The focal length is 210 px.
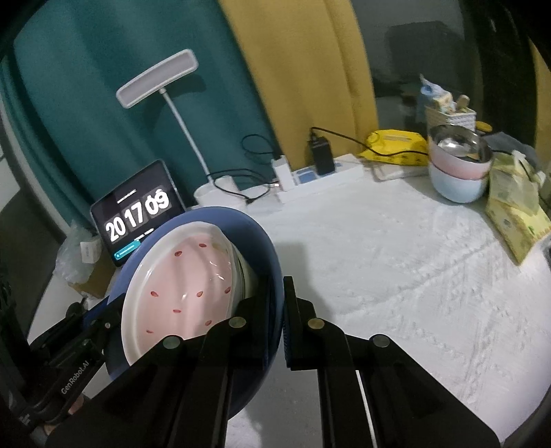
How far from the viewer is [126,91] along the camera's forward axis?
9.76 inches

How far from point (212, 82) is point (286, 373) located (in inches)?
19.22

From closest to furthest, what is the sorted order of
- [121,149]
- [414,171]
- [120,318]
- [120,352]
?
[120,352]
[120,318]
[414,171]
[121,149]

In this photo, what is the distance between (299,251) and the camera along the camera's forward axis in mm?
320

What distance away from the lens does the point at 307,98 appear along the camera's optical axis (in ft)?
1.12

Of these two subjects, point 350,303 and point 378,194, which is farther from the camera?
point 378,194

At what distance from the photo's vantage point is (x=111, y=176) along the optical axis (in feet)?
1.44

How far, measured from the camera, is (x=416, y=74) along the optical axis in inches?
16.03

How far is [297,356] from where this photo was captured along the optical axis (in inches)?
2.59

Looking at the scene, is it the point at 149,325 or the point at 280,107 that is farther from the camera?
the point at 280,107

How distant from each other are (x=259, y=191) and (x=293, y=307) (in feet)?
1.33

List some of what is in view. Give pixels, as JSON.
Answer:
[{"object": "stacked bowls", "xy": [458, 172]}]

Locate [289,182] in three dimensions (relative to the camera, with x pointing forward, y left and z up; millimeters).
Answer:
(397, -32, 81)

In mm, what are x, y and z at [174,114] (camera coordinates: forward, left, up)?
(348, 195, 219)

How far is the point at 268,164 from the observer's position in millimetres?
474

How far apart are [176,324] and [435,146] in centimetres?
38.1

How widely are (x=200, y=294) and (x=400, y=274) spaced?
231mm

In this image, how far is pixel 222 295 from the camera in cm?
15.4
